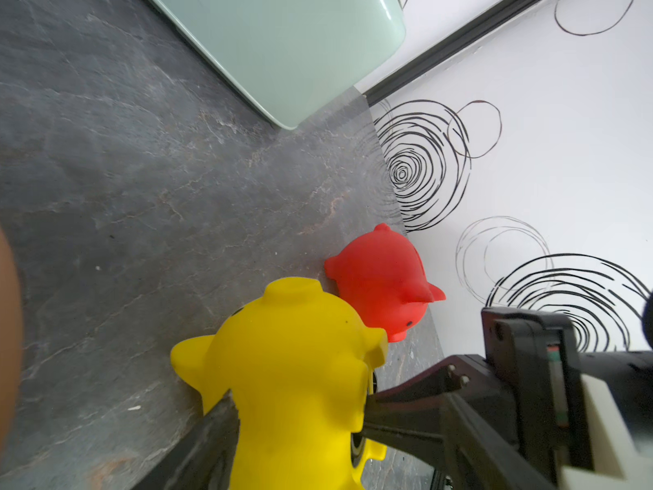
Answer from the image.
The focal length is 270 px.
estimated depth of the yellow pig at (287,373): 12 centimetres
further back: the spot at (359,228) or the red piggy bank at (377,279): The spot at (359,228)
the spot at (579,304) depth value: 55 centimetres
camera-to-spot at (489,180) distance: 62 centimetres
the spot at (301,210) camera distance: 32 centimetres
